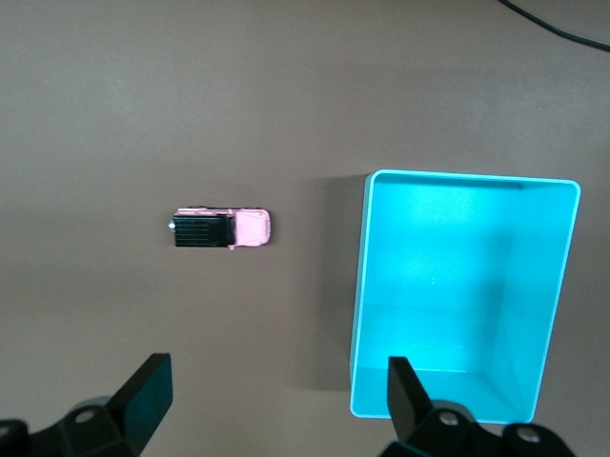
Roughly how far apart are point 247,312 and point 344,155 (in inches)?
10.16

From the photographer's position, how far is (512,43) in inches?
17.93

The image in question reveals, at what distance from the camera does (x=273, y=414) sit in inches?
22.03

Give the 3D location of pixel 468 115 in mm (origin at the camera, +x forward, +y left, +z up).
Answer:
(473, -208, 148)

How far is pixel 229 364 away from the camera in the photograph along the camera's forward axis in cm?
54.3

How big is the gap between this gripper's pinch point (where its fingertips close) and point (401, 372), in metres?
0.056

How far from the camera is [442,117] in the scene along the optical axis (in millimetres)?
473

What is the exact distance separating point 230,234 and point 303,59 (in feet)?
0.789

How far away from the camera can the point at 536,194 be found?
0.463 m

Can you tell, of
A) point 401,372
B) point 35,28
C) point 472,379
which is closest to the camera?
point 401,372

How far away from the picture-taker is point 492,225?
1.644 feet

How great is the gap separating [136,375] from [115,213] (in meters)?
0.429

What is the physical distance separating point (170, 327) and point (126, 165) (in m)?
0.237

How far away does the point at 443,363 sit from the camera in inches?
21.33

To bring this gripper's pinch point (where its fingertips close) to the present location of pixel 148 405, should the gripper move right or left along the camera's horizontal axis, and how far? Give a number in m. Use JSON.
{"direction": "left", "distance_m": 0.045}

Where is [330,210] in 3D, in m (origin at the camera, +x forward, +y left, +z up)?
(0.498, -0.031, 0.026)

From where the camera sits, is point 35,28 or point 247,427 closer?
point 35,28

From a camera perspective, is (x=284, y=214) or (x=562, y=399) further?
(x=562, y=399)

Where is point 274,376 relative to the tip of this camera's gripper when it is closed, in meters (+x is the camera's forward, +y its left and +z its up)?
(0.383, 0.039, -0.158)

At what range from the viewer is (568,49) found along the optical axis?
45.6cm

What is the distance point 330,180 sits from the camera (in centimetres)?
49.0

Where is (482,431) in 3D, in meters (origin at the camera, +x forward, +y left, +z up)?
(0.106, -0.051, -0.059)

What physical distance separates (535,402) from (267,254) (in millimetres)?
384

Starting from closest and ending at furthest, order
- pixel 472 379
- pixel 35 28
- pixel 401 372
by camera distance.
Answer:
pixel 401 372, pixel 35 28, pixel 472 379

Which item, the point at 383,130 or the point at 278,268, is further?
the point at 278,268

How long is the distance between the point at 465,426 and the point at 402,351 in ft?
1.527

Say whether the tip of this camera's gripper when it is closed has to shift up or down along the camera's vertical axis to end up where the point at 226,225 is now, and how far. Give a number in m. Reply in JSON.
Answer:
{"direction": "up", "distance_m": 0.066}
